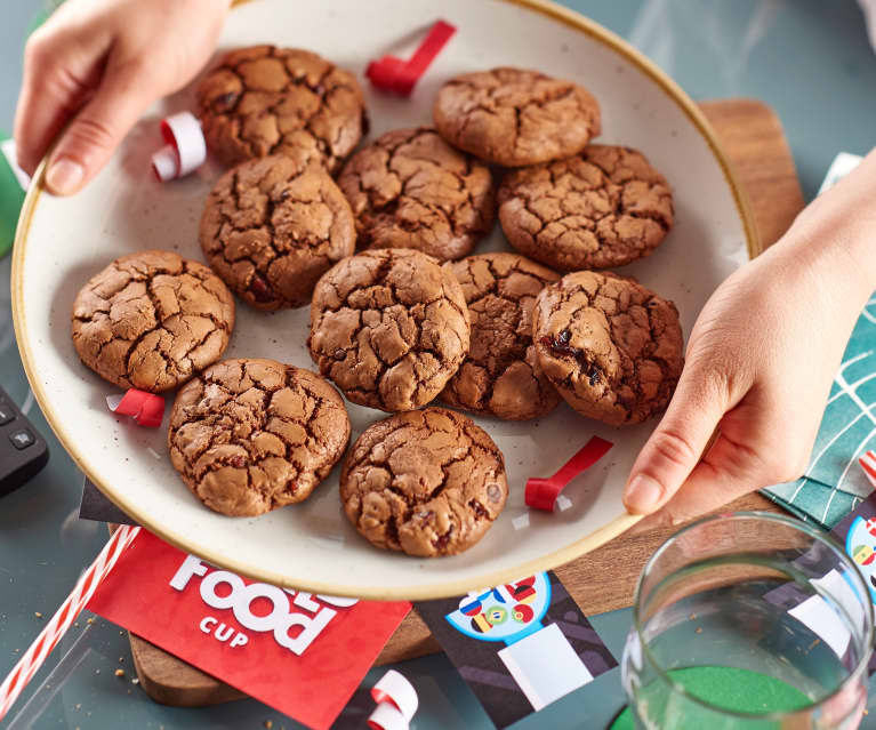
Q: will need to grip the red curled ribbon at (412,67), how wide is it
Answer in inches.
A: 0.6 in
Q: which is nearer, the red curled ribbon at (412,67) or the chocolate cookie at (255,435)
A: The chocolate cookie
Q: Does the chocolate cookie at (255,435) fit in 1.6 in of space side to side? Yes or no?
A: No
